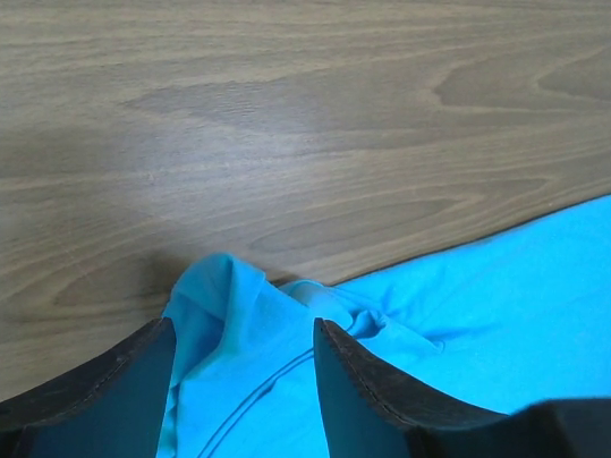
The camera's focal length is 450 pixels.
The gripper's remaining advance to be level with the fabric at <502, 320> is 10.4 centimeters.
Laterally, the fabric at <502, 320> lies away from the gripper tips by 19.0 centimeters right.
